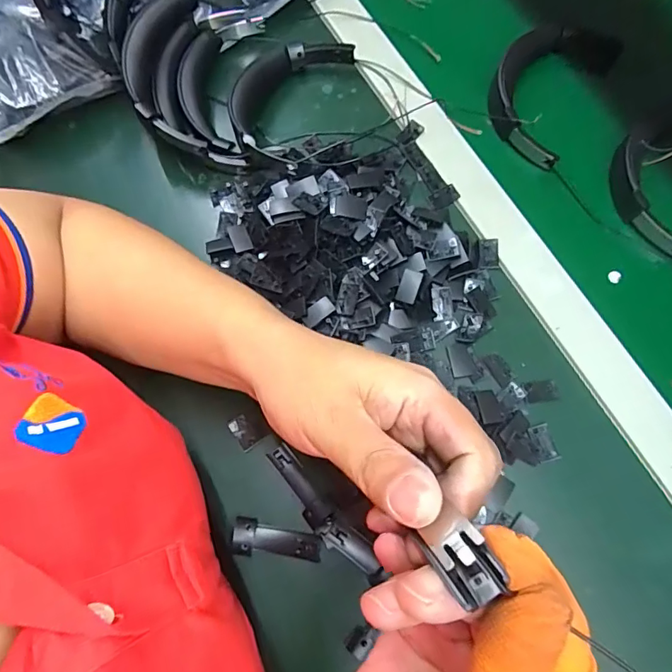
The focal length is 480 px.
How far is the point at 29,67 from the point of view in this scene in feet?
1.30

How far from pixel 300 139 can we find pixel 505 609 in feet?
1.30

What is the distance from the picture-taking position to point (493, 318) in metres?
0.38

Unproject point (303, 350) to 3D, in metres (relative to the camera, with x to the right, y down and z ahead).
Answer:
(-0.015, 0.007, 0.215)

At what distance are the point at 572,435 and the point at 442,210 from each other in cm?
20.4

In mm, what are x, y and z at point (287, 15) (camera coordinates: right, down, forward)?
(-48, -314, 469)

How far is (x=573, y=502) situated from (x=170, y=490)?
0.27m

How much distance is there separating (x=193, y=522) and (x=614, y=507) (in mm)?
285

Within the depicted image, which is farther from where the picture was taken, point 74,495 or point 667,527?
point 667,527

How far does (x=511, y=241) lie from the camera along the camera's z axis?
1.302 ft

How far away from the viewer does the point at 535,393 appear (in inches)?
14.08

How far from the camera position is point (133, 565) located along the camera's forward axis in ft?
0.67

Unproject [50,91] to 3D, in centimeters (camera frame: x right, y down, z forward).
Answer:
(-24.2, -20.7, 40.5)

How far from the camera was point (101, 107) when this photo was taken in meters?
0.44

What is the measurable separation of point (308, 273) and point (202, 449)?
0.501 feet

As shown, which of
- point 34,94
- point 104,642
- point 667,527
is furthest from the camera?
point 34,94

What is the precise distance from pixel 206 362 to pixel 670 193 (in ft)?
1.32

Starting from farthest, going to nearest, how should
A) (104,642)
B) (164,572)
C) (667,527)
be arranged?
(667,527) → (164,572) → (104,642)

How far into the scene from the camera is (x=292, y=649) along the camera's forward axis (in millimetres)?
311

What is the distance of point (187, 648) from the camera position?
202 millimetres

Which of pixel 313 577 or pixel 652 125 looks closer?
pixel 313 577

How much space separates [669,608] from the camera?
317 mm
